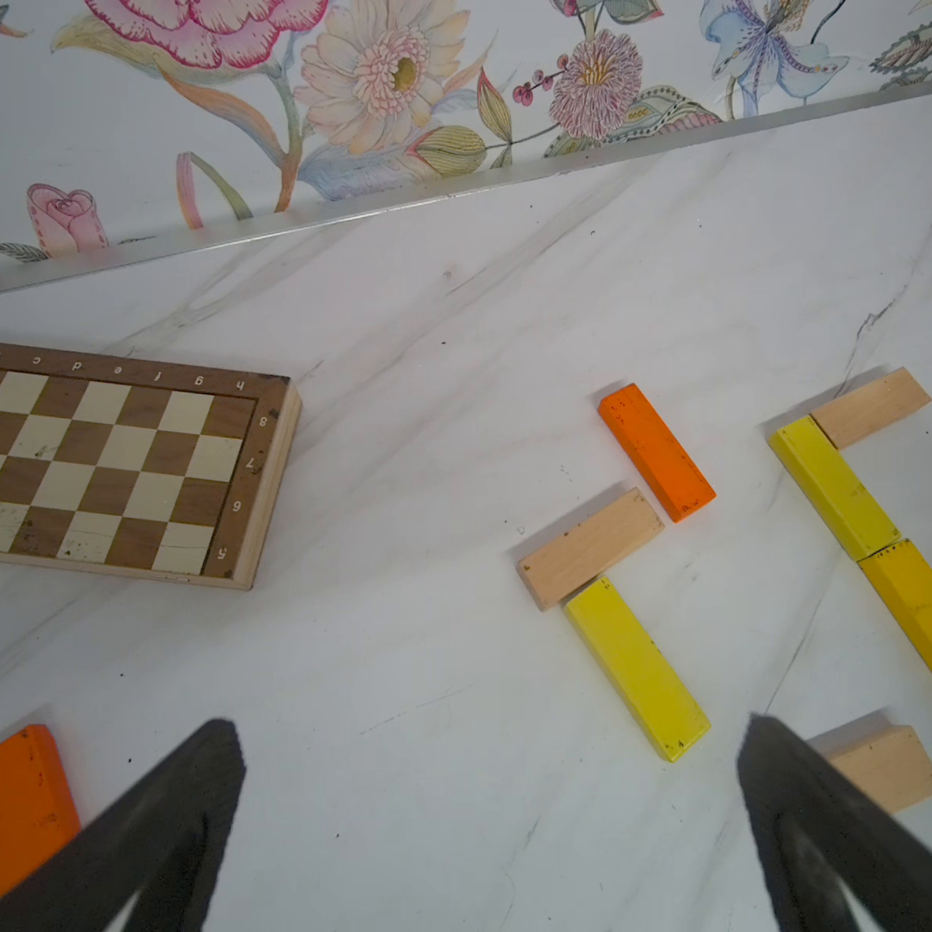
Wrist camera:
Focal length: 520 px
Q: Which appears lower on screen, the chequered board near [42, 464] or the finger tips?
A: In the photo, the finger tips appear lower than the chequered board near [42, 464].
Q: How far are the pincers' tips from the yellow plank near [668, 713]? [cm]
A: Close to 21.3 cm.
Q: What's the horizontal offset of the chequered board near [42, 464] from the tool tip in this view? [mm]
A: 255 mm to the left.
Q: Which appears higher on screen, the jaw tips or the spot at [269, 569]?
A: The spot at [269, 569] is higher in the frame.
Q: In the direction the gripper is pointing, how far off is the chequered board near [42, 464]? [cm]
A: Approximately 19.9 cm.
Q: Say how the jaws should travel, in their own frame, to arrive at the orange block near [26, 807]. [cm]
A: It's 21.6 cm to the left, 15.8 cm down and 8.5 cm forward in the gripper's frame.
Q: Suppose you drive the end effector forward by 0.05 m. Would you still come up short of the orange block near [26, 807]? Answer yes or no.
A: yes
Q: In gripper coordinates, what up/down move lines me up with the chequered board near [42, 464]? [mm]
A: Move the gripper 50 mm down.
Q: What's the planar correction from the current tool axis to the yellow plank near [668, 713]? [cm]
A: Aligning the claw with the yellow plank near [668, 713] in the gripper's own frame takes 9.1 cm to the right and 14.8 cm down.
